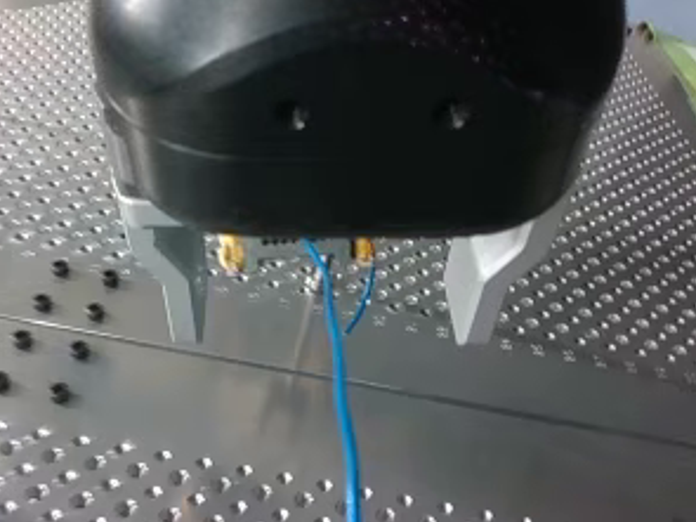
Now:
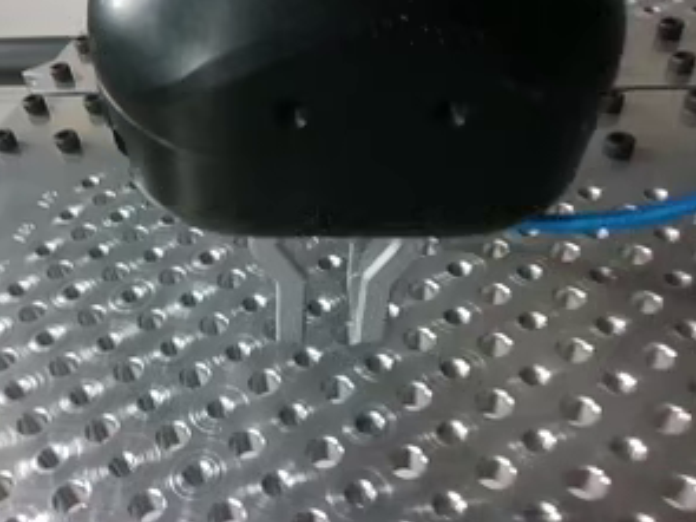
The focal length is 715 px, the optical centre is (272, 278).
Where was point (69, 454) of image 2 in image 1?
out of view
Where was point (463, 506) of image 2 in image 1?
out of view
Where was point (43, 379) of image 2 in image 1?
out of view
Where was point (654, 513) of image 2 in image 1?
out of view
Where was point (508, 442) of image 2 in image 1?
out of view
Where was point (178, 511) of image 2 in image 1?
out of view
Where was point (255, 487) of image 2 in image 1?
out of view
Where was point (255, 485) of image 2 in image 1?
out of view
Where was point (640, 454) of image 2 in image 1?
out of view
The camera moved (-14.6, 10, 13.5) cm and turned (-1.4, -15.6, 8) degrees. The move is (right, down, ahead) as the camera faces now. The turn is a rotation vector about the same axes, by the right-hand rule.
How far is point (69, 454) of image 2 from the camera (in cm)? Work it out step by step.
Same point in image 1: out of view, so can't triangulate
Estimated depth ≈ 18.5 cm
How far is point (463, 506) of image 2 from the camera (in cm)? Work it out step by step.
Same point in image 1: out of view, so can't triangulate
Estimated depth ≈ 16.2 cm
